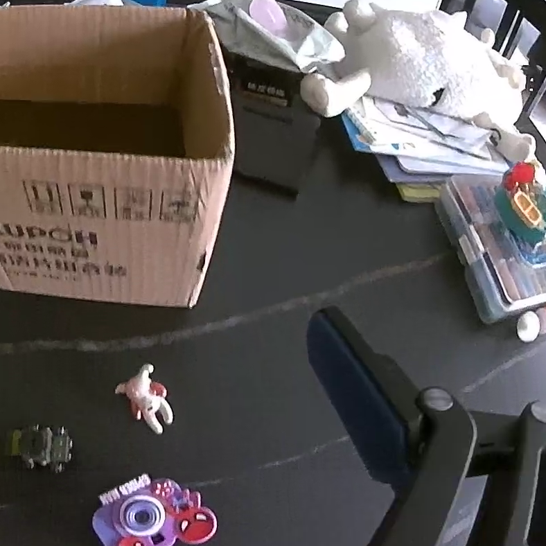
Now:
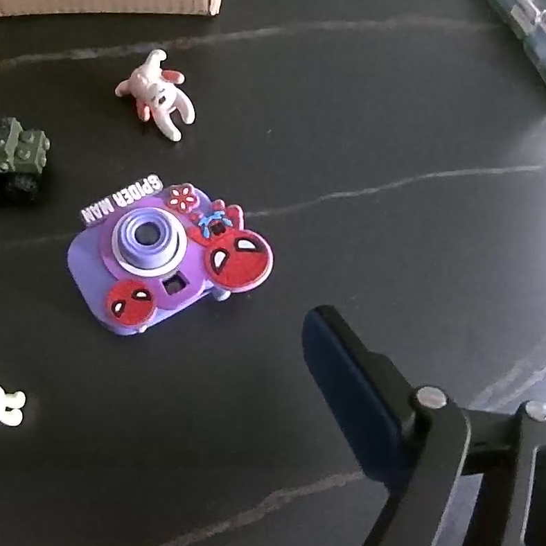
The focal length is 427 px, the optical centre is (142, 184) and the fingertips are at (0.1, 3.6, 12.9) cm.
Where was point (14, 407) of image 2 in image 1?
out of view
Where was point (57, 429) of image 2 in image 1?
out of view
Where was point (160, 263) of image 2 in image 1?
[149, 530]
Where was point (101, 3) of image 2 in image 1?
[100, 297]
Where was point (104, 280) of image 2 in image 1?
[115, 536]
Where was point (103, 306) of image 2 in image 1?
out of view
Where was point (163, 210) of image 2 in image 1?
[151, 497]
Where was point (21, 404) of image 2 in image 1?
out of view
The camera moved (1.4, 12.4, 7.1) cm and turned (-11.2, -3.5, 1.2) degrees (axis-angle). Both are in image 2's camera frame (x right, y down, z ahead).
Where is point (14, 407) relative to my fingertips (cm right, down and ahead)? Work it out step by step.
In image 1: out of view, so can't triangulate
Depth ≈ 12.5 cm
Right of the camera ≈ -4.3 cm
Down from the camera ≈ 7.5 cm
Offset = (right, down, depth) - fingertips = (-4.3, 7.5, 12.5) - (0.1, 3.6, 12.9) = (-4.4, 3.9, -0.4) cm
Would closing now pinch that exact spot? no
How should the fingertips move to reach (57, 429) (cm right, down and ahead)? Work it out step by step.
In image 1: out of view, so can't triangulate
Depth ≈ 12.7 cm
Right of the camera ≈ -2.9 cm
Down from the camera ≈ 8.4 cm
Offset = (right, down, depth) - fingertips = (-2.9, 8.4, 12.7) - (0.1, 3.6, 12.9) = (-3.0, 4.8, -0.2) cm
Would closing now pinch that exact spot? no
